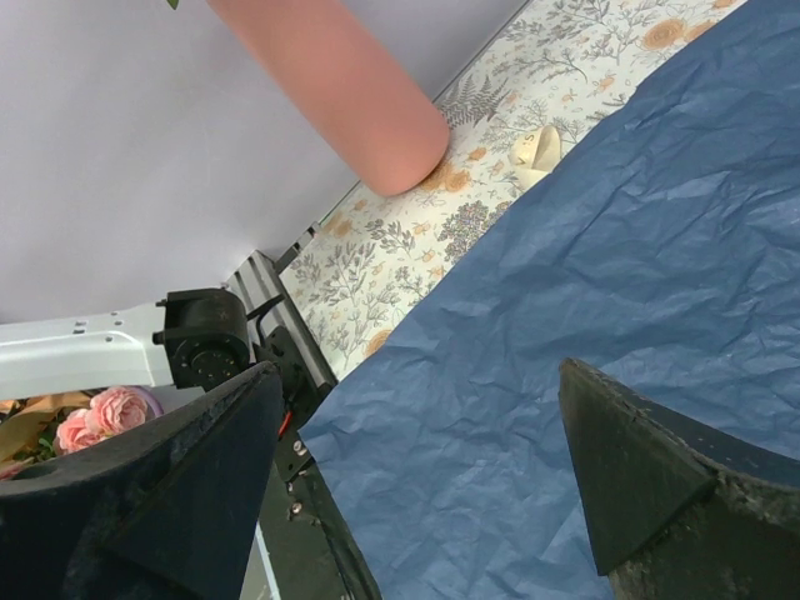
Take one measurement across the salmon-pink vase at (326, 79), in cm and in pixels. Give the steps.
Real span ≈ 10.5 cm
Edges: (297, 105), (375, 38)
Apparent span = √((375 − 297)² + (105 − 38)²) = 103 px
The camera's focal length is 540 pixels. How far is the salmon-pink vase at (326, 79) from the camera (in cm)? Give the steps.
Depth = focal length × real span ÷ apparent span = 540 × 10.5 ÷ 103 = 55.0 cm
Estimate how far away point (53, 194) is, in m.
0.655
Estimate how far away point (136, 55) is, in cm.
62.1
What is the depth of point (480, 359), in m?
0.435
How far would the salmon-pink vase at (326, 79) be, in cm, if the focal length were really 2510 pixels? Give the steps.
Depth = focal length × real span ÷ apparent span = 2510 × 10.5 ÷ 103 = 255.9 cm
